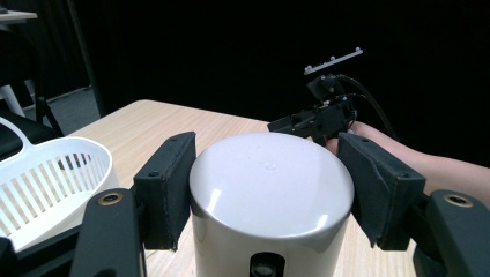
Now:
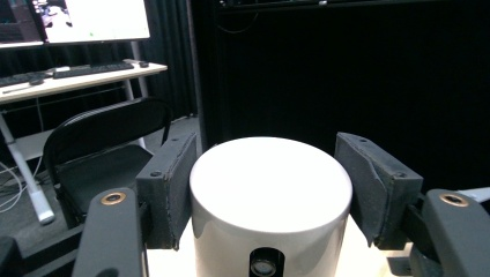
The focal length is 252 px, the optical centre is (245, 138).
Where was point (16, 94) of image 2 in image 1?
out of view
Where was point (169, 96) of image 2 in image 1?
[56, 62]
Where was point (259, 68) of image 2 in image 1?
[155, 15]
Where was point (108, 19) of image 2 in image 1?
out of view
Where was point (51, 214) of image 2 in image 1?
out of view
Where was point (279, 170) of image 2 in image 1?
moved
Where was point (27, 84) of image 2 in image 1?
out of view
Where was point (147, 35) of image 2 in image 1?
out of view
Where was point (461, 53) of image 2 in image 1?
out of view
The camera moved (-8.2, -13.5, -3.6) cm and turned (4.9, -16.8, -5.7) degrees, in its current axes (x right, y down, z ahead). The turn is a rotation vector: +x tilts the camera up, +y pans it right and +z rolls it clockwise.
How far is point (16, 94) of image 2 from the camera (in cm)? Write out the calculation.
Match in image 1: out of view, so can't triangulate
Depth ≈ 114.8 cm
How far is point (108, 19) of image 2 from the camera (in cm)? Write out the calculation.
Match in image 1: out of view, so can't triangulate
Depth ≈ 158.9 cm
